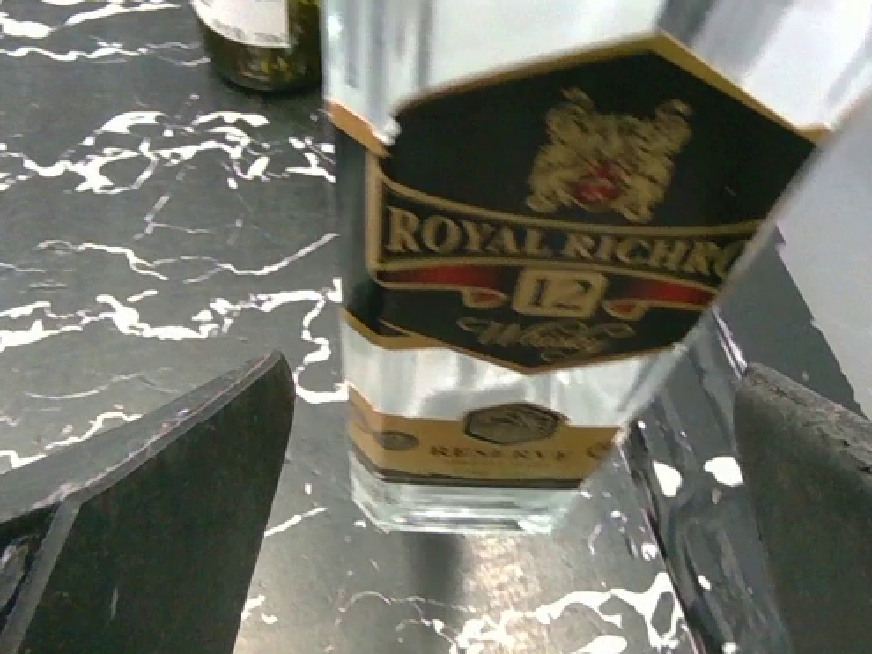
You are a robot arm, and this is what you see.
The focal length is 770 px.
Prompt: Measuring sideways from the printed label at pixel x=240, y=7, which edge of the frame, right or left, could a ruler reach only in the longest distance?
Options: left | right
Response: right

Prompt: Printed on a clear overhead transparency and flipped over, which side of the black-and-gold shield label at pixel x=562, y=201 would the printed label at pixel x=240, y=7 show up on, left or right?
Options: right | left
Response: right

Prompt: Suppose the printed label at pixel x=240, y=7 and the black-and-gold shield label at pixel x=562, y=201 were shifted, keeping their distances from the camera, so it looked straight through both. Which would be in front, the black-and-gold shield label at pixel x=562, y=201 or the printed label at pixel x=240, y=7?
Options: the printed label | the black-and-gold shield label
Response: the black-and-gold shield label

